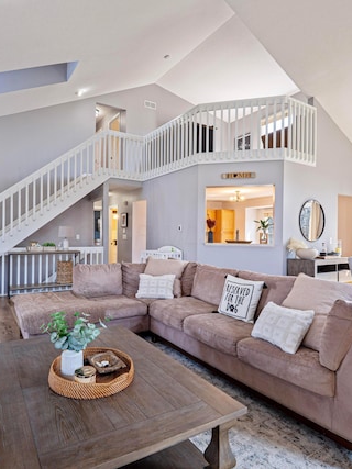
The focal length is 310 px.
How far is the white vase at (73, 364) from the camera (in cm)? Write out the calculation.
Opposite edges: (72, 350), (72, 377)
Physical size: about 15.0 cm
Size in pixels = 377 - 350 = 27 px
Distance from the camera = focal length * physical size / size in pixels = 310 * 15.0 / 27 = 172.2 cm
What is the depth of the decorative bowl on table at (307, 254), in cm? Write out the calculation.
Opposite edges: (295, 252), (318, 253)
Physical size: about 40.8 cm
Size in pixels = sqrt((318 - 295)^2 + (253 - 252)^2) = 23 px
Distance from the camera = focal length * physical size / size in pixels = 310 * 40.8 / 23 = 549.9 cm
